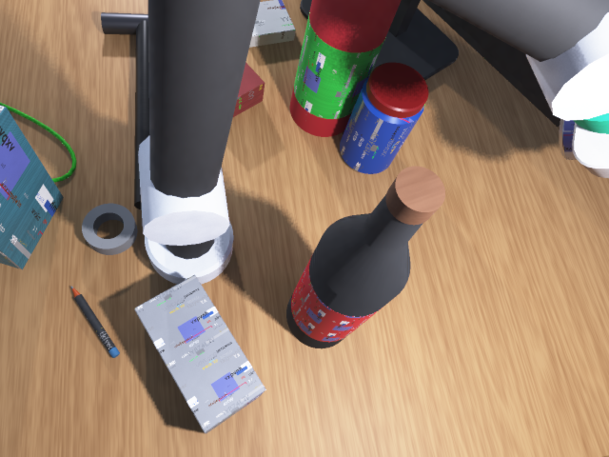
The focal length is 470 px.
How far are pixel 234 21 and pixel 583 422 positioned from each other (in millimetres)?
570

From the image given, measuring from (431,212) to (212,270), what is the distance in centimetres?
30.1

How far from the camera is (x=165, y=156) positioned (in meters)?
0.335

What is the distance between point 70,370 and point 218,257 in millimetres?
184

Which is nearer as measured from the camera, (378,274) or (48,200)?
(378,274)

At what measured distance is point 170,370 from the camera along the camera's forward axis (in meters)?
0.425

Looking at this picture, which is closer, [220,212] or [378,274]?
[378,274]

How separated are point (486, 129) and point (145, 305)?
532mm

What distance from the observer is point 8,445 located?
443 millimetres

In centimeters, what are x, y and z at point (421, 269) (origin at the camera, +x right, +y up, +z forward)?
(14.4, -5.1, 58.6)

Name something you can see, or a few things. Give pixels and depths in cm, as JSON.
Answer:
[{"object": "pen", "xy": [95, 324], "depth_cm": 49.0}, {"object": "box", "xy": [200, 352], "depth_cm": 43.5}, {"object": "bottle", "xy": [362, 262], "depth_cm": 33.2}]

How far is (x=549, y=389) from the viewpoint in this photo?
551 mm

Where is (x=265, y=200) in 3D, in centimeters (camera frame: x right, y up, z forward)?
(-4.8, 3.5, 59.0)

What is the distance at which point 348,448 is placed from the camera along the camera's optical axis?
1.607 feet

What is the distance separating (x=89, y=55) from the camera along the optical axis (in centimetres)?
63.4

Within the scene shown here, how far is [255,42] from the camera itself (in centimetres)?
67.9

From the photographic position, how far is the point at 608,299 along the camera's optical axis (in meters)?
0.613

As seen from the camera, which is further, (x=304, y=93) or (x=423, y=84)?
(x=304, y=93)
